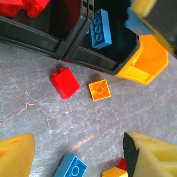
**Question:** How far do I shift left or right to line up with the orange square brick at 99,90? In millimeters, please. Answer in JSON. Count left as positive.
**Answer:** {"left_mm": -37}

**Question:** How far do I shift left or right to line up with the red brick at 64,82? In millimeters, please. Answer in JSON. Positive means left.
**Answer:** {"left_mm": 21}

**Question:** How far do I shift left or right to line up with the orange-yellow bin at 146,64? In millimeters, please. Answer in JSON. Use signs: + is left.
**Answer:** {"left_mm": -159}

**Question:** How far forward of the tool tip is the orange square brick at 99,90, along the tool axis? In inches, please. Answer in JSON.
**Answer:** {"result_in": 6.7}

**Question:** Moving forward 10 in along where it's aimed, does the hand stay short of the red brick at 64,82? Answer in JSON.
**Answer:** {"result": false}

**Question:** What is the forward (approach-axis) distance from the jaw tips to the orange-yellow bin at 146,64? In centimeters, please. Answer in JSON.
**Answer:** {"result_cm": 27.4}

